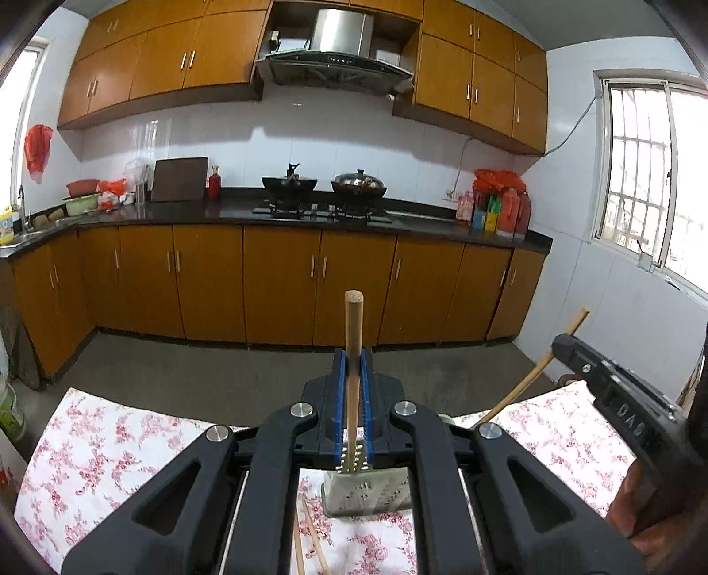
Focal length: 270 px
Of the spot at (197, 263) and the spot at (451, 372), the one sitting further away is the spot at (451, 372).
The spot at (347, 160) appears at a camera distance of 164 centimeters.
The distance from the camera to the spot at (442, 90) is 122 centimeters.
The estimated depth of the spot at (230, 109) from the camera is 136 centimeters.
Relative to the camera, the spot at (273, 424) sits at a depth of 7 centimeters.
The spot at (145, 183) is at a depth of 136 centimeters.
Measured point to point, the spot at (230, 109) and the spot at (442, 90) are 132 centimeters apart.
